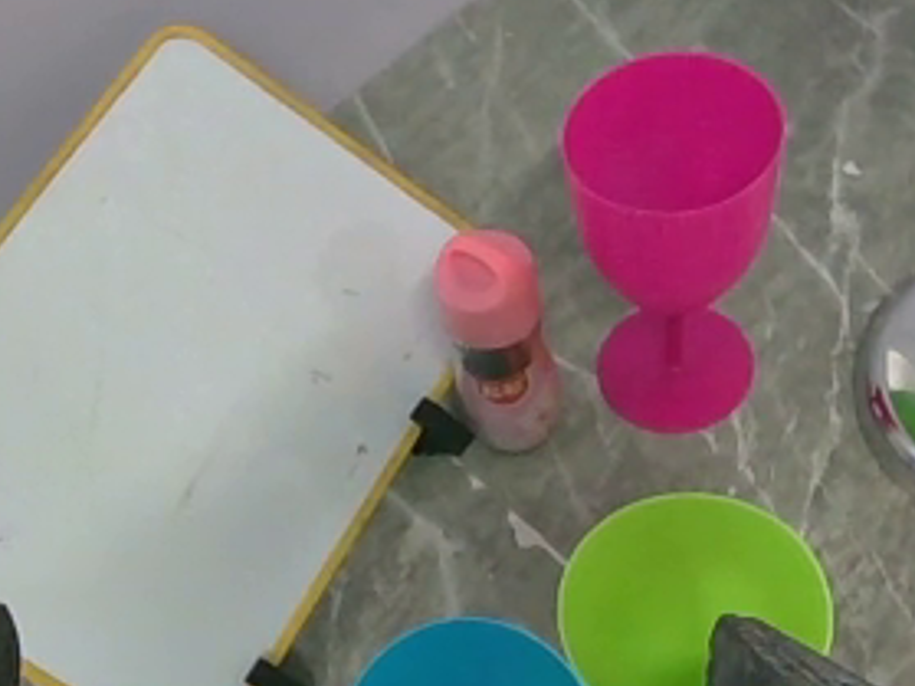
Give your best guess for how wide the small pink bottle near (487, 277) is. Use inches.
1.4 in

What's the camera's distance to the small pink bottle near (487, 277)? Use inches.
20.4 in

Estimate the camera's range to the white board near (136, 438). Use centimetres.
57.3 cm

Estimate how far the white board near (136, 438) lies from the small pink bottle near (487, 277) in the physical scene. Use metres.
0.172 m

